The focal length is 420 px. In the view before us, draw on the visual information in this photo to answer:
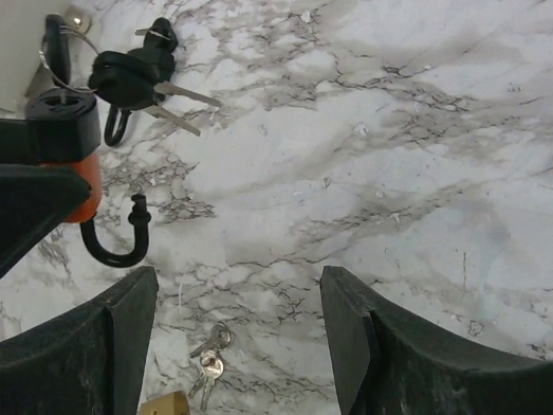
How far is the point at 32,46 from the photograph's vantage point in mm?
495

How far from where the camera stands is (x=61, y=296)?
437 mm

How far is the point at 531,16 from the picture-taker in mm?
269

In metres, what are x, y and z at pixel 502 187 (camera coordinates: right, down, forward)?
(0.134, -0.011, 0.253)

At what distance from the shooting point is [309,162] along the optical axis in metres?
0.323

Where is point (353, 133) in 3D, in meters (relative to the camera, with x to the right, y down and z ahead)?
(0.056, -0.054, 0.311)

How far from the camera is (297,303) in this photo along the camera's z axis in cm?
29.9

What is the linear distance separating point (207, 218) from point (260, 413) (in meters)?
0.161

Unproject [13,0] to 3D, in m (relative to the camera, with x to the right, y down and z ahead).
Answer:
(-0.288, -0.226, 0.445)

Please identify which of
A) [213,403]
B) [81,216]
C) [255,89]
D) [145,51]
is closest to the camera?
[81,216]

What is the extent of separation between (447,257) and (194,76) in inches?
11.46

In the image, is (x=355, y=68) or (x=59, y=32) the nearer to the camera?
(x=59, y=32)

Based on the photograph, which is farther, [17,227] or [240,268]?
[240,268]

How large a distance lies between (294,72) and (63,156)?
9.81 inches

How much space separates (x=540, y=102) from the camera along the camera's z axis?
0.254 m

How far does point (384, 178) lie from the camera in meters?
0.291

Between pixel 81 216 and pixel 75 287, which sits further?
pixel 75 287

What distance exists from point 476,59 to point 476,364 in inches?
10.54

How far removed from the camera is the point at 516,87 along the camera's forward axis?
0.263m

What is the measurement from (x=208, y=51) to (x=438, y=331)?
0.384 m

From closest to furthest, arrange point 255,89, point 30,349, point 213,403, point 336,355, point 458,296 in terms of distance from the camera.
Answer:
point 30,349 → point 336,355 → point 458,296 → point 213,403 → point 255,89

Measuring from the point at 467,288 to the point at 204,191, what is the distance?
224 mm

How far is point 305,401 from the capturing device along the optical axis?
27.9 centimetres
